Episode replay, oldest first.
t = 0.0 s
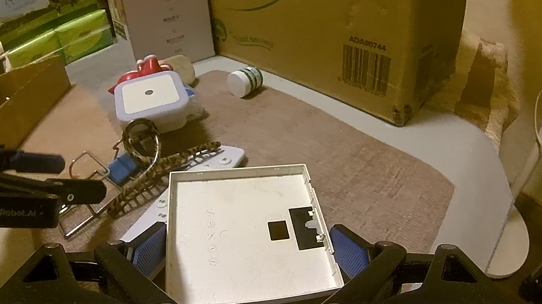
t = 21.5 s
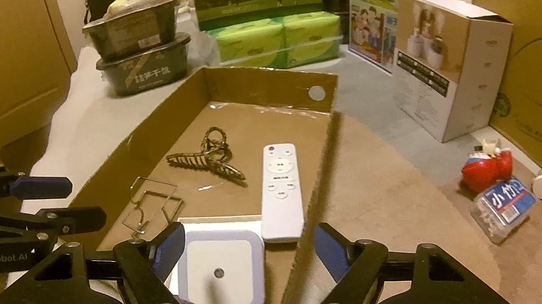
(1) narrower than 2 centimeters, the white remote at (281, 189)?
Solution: no
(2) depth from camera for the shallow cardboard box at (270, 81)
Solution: about 40.9 centimeters
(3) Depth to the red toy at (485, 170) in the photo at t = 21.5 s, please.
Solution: about 23.2 centimeters
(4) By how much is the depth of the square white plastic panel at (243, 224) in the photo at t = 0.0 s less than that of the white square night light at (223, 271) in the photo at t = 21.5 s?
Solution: 4.9 centimeters
